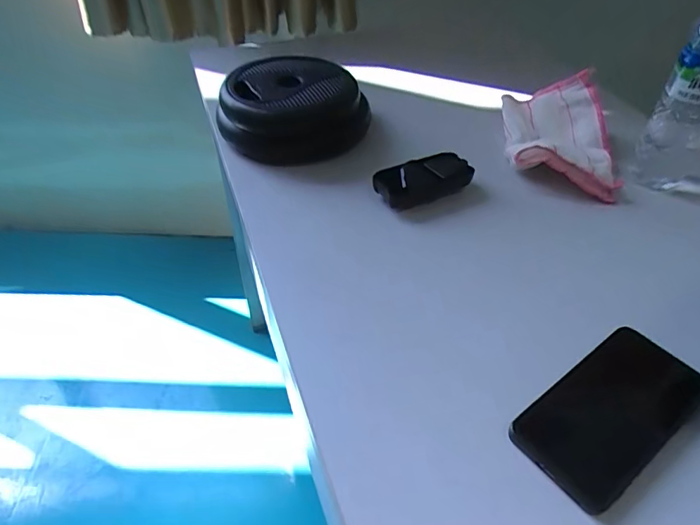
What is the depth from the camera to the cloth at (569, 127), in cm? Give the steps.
Edges: (575, 73), (611, 203)
Real size parallel to the image plane ≈ 16.4 cm
Apparent size = √((611 - 575)² + (203 - 73)²) = 135 px
Focal length ≈ 480 px
Depth = focal length × real size / apparent size = 480 × 16.4 / 135 = 58.3 cm
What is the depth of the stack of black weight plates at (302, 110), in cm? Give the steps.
Edges: (215, 111), (370, 111)
Real size parallel to the image plane ≈ 19.2 cm
Apparent size = 370 - 215 = 155 px
Depth = focal length × real size / apparent size = 480 × 19.2 / 155 = 59.5 cm
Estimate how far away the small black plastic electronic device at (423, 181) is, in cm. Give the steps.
Edges: (378, 194), (472, 166)
Real size parallel to the image plane ≈ 11.0 cm
Apparent size = √((472 - 378)² + (194 - 166)²) = 98 px
Depth = focal length × real size / apparent size = 480 × 11.0 / 98 = 53.9 cm
